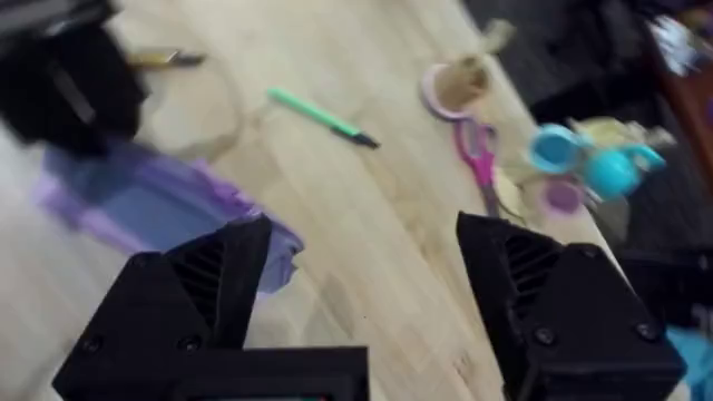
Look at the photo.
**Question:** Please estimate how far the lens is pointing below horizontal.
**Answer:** Roughly 62 degrees.

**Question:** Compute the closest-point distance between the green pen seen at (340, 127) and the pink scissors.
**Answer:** Roughly 13.0 centimeters.

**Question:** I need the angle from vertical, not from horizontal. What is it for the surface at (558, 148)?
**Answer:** Roughly 0 degrees.

